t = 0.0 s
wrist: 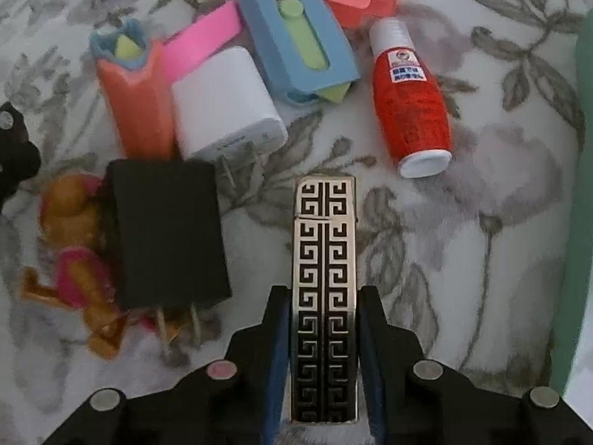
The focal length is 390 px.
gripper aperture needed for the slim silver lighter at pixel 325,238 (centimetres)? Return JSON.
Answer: {"value_cm": 2}
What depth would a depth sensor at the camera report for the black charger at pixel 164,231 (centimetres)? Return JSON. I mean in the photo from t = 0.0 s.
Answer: {"value_cm": 12}
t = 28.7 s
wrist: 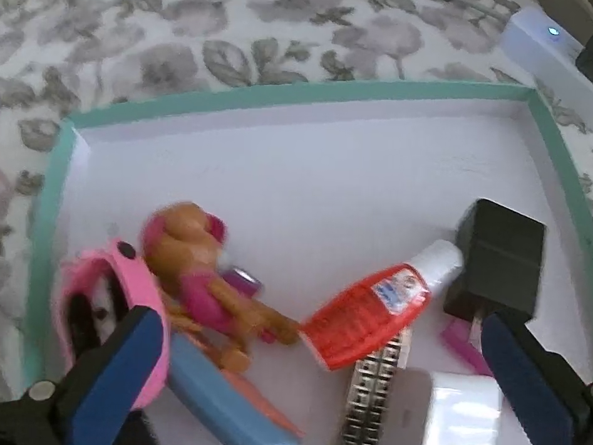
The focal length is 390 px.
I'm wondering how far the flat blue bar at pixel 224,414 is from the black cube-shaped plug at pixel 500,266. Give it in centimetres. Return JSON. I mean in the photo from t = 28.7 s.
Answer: {"value_cm": 13}
